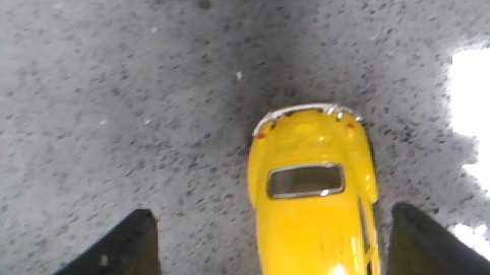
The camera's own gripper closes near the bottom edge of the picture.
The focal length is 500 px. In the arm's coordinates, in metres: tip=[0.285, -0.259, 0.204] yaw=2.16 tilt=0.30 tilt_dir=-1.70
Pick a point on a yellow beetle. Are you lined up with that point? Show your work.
Yellow beetle: pixel (312, 180)
Spot straight below the gripper: (297, 206)
Offset right in the image ~ 0.004 m
Offset up in the image ~ 0.008 m
Image right, in the arm's axes = (cos(yaw), sin(yaw)) = (cos(2.16), sin(2.16)) = (-0.556, 0.831)
Image up, in the arm's axes = (-sin(yaw), cos(yaw)) = (-0.831, -0.556)
Move = offset right * image right + offset up * image up = 0.004 * (-0.556, 0.831) + 0.008 * (-0.831, -0.556) = (-0.009, -0.001) m
Goal = tip + move = (0.285, -0.259) + (-0.009, -0.001) = (0.276, -0.260) m
Length of the move = sqrt((-0.009)**2 + (-0.001)**2) = 0.009 m
Lined up (within 0.02 m)? 0.009 < 0.02, so yes
